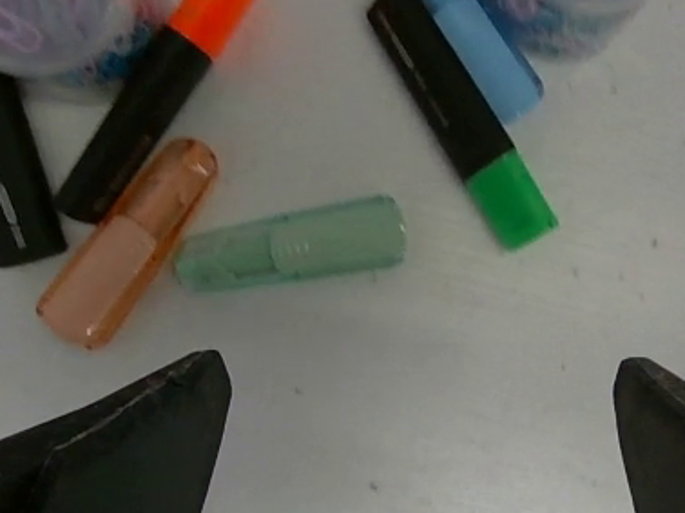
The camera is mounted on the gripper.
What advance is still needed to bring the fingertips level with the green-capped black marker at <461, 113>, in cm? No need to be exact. 13 cm
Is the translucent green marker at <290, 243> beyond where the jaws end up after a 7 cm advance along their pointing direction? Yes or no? Yes
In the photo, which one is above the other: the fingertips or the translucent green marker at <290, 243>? The translucent green marker at <290, 243>
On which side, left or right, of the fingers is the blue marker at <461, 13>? Right
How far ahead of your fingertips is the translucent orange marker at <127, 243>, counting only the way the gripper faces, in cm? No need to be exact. 9 cm
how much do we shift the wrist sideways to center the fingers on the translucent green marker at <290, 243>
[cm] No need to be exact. 5 cm to the left
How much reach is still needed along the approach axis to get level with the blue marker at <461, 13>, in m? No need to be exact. 0.16 m
